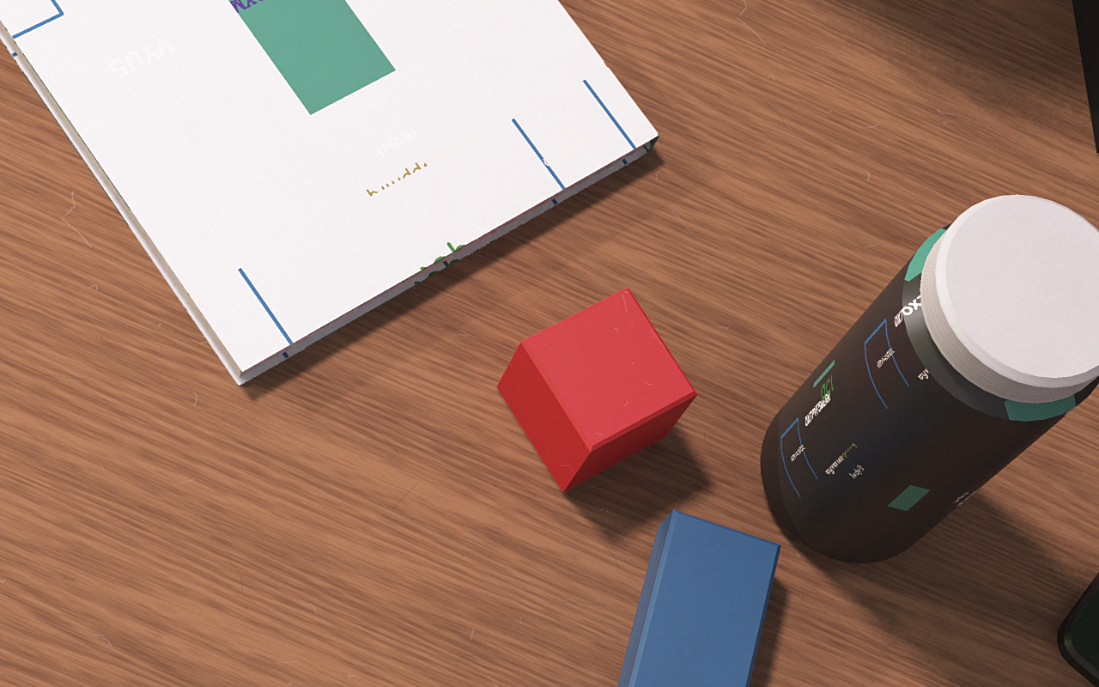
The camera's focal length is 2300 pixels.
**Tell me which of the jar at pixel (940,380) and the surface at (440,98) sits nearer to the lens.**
The jar at pixel (940,380), it seems.

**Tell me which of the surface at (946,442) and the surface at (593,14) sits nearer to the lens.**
The surface at (946,442), it seems.

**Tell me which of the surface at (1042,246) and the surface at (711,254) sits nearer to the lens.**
The surface at (1042,246), it seems.

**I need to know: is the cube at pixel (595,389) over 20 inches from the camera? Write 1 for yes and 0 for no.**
1

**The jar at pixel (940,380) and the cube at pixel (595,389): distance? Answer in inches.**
4.8 inches or so.

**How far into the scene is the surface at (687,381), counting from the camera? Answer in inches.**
It's roughly 27.4 inches from the lens.

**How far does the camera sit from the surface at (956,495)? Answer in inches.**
I'd estimate 26.2 inches.

